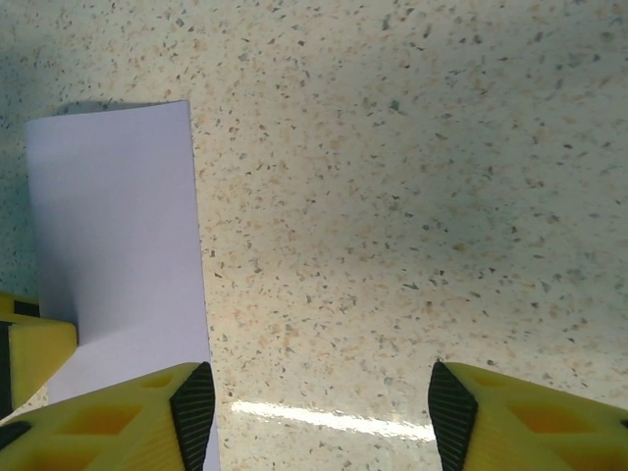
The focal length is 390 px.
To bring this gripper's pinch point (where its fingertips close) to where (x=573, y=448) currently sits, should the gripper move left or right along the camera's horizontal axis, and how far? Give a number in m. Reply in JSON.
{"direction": "right", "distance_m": 0.037}

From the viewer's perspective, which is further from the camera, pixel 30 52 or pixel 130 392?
pixel 30 52

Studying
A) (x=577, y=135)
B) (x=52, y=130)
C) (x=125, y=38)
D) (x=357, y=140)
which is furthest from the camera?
(x=52, y=130)

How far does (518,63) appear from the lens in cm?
13.0

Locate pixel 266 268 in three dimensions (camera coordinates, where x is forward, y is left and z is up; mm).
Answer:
(166, 21, -12)

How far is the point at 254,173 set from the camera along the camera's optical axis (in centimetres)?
16.7

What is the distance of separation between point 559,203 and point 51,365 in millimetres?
218

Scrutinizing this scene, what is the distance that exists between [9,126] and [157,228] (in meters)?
0.13

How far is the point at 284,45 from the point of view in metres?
0.16

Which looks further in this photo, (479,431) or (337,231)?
(337,231)

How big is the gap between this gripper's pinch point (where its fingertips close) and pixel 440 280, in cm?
6.8

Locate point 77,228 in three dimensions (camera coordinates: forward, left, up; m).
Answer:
(0.206, 0.129, 0.006)

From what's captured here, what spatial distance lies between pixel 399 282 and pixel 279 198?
0.198ft

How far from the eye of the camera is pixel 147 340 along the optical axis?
191mm

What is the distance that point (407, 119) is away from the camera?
143 mm

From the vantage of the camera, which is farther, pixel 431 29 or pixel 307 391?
pixel 307 391

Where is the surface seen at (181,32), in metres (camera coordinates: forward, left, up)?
(0.179, 0.063, 0.097)

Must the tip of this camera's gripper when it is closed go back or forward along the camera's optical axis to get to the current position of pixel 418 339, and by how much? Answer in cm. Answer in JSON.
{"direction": "forward", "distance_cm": 5.2}

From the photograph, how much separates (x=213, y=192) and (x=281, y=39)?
0.07 metres

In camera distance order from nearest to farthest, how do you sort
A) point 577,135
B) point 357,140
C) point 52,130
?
point 577,135, point 357,140, point 52,130

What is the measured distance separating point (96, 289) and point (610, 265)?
8.93 inches

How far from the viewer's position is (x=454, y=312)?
5.50 inches

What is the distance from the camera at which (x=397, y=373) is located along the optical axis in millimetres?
148

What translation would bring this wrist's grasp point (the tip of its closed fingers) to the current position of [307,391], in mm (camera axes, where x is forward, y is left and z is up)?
(68, 5, -29)

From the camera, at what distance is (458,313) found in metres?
0.14

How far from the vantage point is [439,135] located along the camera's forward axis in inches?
5.50

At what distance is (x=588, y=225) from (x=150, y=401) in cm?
13.6
